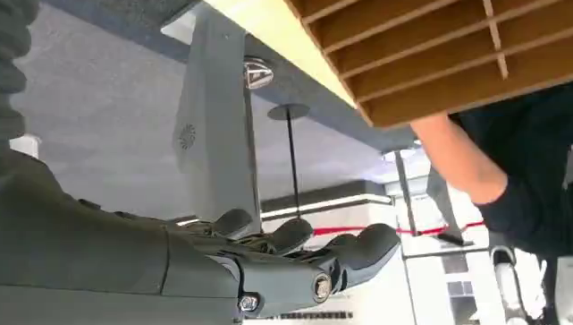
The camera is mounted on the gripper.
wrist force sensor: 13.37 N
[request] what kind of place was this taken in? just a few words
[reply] an indoor room
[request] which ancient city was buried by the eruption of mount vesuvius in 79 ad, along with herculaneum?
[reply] pompeii was buried by the eruption along with herculaneum.
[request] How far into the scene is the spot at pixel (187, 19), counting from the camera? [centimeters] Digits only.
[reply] 156
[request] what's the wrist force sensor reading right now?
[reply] 13.37 N
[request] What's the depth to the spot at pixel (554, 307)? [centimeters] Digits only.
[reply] 146
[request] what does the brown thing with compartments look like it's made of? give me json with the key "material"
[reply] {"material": "cardboard or wood"}
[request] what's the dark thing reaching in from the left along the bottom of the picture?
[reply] it's a dark robotic hand with its fingers stretched out.
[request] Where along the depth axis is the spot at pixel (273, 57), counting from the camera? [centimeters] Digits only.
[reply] 197
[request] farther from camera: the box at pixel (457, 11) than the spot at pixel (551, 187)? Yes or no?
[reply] No.
